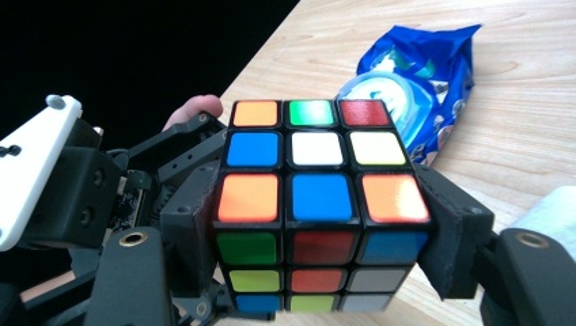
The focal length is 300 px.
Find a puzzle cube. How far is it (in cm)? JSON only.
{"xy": [317, 204], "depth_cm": 7.9}
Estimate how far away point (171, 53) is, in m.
0.893
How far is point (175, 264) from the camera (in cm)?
7.0
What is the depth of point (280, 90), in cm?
43.0
